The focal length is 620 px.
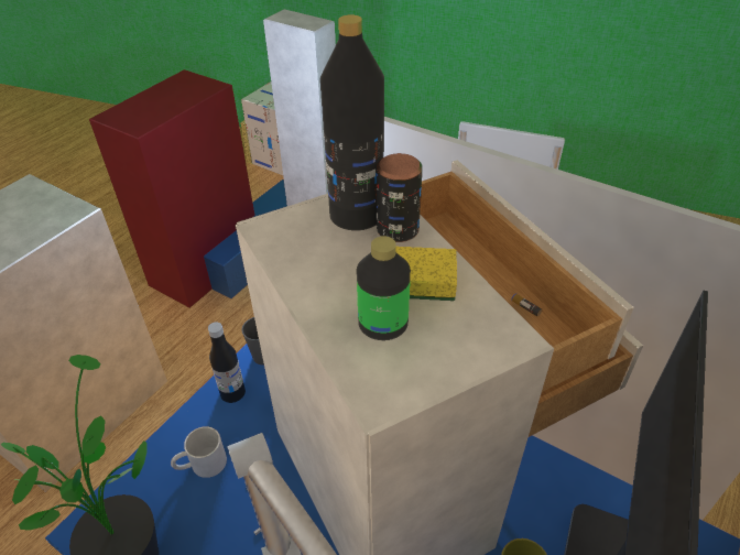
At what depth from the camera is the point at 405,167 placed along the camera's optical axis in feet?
2.89

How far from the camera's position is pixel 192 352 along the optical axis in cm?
276.8

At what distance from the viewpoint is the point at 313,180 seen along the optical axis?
2.58 meters

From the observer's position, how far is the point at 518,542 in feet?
3.66

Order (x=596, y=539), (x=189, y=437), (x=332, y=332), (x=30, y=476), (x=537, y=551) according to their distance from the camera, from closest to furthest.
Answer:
1. (x=332, y=332)
2. (x=30, y=476)
3. (x=537, y=551)
4. (x=596, y=539)
5. (x=189, y=437)

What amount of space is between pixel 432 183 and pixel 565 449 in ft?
3.73

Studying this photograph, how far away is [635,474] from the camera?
115.6 cm

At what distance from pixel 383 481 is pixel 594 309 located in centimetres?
39.2

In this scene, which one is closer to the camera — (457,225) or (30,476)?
(30,476)

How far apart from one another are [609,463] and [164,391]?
69.46 inches

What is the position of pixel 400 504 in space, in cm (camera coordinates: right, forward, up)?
(4.2, 85.8, -31.5)

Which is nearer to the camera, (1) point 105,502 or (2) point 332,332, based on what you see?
(2) point 332,332

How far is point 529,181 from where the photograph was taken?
4.566ft

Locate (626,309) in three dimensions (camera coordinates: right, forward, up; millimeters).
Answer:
(352, 856, -45)

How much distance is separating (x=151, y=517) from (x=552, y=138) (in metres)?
1.99

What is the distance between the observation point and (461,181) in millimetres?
1117

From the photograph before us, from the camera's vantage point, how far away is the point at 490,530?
44.04 inches
